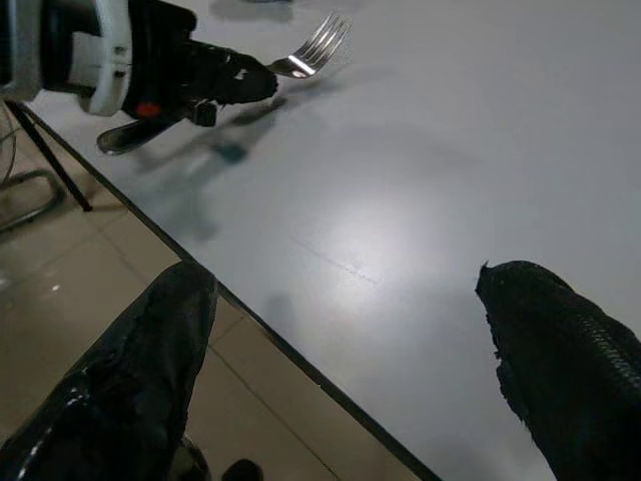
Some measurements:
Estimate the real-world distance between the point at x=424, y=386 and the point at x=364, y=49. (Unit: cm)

24.7

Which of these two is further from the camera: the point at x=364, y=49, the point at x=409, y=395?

point at x=364, y=49

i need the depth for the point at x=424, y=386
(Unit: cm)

15.8

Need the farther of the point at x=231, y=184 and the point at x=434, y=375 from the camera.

point at x=231, y=184

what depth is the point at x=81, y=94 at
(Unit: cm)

17.8

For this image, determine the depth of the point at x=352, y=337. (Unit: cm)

17.6

